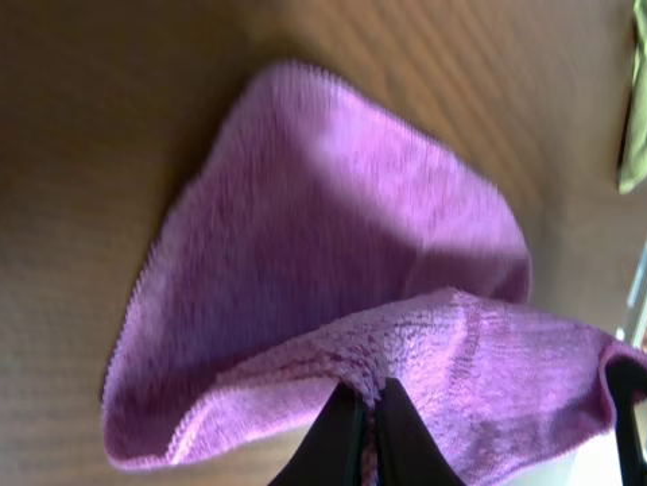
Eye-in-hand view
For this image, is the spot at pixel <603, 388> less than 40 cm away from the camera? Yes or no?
yes
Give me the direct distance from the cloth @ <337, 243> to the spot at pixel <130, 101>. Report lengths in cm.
10 cm
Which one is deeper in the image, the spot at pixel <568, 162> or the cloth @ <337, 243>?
the spot at pixel <568, 162>
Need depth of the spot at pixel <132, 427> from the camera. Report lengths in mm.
148 mm
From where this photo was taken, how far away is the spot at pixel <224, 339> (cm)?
16 cm
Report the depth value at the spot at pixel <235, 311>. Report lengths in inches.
7 in
